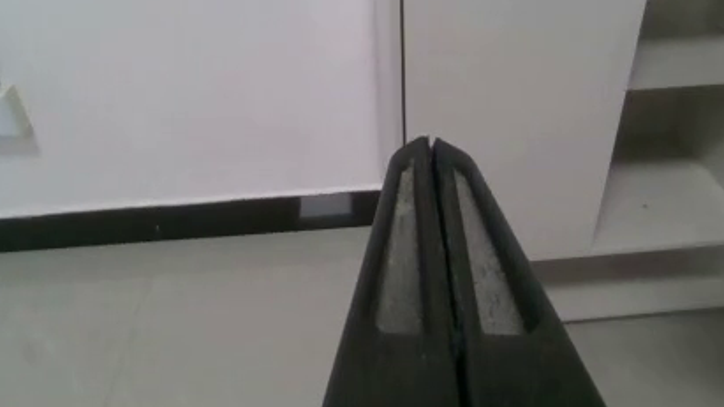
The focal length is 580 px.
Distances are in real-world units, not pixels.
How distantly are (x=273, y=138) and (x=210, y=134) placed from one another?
0.09 meters

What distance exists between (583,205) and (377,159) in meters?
0.31

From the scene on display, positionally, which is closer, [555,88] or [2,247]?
[555,88]

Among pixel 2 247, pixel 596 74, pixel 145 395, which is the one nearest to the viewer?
pixel 596 74

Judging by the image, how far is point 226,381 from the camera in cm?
70.5

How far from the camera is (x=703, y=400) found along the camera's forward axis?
0.66m

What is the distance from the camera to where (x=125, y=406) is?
0.69m

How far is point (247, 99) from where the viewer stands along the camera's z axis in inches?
30.42

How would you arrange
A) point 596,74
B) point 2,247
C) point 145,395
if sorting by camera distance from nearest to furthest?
point 596,74, point 145,395, point 2,247

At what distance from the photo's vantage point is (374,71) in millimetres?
756

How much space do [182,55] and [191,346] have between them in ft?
1.22

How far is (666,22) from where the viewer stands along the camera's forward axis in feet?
2.42

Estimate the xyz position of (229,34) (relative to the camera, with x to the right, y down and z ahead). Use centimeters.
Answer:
(-16.6, -21.4, 72.2)

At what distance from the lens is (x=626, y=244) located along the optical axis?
2.243 feet

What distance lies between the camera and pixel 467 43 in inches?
19.66

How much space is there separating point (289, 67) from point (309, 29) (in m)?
0.06

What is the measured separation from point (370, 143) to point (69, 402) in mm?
497

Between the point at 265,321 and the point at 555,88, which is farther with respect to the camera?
the point at 265,321

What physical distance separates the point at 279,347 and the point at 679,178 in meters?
0.57

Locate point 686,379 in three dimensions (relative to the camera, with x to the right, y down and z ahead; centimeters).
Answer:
(39.3, 21.4, 68.5)

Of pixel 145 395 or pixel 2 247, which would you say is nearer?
pixel 145 395

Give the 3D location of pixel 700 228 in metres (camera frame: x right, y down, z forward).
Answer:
(0.420, 0.030, 0.695)

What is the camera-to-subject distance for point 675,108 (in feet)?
2.67
